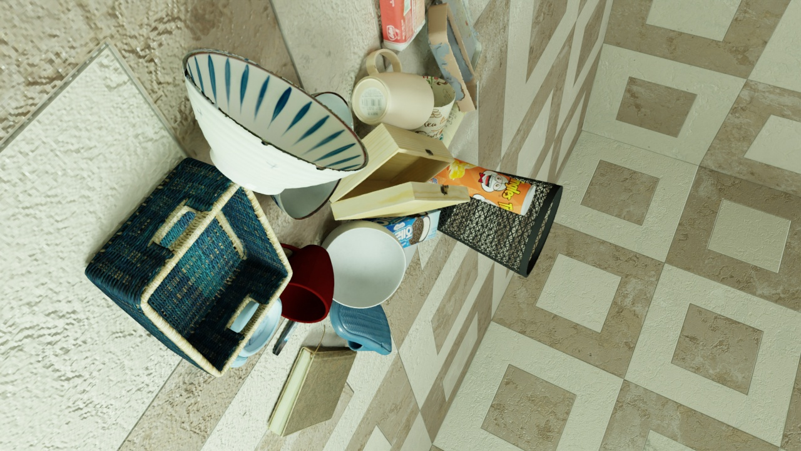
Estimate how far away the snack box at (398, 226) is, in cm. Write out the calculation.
Opposite edges: (366, 220), (440, 210)
Real size ≈ 13.2 cm
Size in the image = √((440 − 366)² + (220 − 210)²) = 75 px
Focal length ≈ 570 px
Distance = focal length × real size / size in the image = 570 × 13.2 / 75 = 100.3 cm
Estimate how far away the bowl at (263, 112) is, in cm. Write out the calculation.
Opposite edges: (182, 65), (367, 164)
Real size ≈ 18.8 cm
Size in the image = √((367 − 182)² + (164 − 65)²) = 210 px
Distance = focal length × real size / size in the image = 570 × 18.8 / 210 = 51.0 cm
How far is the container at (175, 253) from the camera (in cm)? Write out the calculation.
Opposite edges: (135, 208), (263, 317)
Real size ≈ 16.5 cm
Size in the image = √((263 − 135)² + (317 − 208)²) = 168 px
Distance = focal length × real size / size in the image = 570 × 16.5 / 168 = 56.0 cm
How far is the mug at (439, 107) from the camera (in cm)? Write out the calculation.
Opposite edges: (440, 78), (430, 137)
Real size ≈ 10.0 cm
Size in the image = √((440 − 430)² + (137 − 78)²) = 60 px
Distance = focal length × real size / size in the image = 570 × 10.0 / 60 = 95.0 cm
